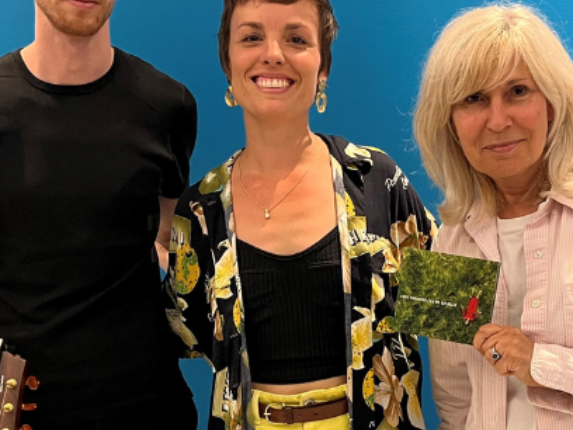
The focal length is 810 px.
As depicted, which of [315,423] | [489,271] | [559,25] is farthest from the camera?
[559,25]

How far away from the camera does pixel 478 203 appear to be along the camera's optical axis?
1693 mm

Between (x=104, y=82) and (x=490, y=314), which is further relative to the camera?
(x=104, y=82)

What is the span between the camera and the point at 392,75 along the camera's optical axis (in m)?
2.57

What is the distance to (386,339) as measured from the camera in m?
1.84

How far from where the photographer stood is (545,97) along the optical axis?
5.05 ft

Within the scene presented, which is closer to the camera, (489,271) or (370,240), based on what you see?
(489,271)

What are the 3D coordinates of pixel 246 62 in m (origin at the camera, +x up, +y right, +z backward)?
(0.35, -0.09, -1.86)

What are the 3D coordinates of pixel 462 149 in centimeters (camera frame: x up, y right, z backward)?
(14, 37, -168)

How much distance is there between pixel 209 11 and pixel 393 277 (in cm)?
120

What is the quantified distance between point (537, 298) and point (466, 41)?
1.69 feet

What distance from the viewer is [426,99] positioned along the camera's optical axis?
1.66 meters

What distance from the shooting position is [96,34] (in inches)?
77.7

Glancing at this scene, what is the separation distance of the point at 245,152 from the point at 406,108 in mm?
776

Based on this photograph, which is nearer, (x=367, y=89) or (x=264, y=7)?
(x=264, y=7)

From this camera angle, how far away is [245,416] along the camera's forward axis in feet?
5.89

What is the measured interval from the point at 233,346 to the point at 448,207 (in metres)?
0.57

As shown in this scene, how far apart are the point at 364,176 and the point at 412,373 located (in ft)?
1.58

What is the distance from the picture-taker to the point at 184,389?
6.92 ft

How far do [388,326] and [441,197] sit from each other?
119cm

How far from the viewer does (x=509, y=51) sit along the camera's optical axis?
4.96 feet

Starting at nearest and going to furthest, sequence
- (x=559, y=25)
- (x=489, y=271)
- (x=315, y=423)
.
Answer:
(x=489, y=271)
(x=315, y=423)
(x=559, y=25)

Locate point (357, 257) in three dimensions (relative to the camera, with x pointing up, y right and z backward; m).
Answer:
(-0.10, 0.16, -1.82)
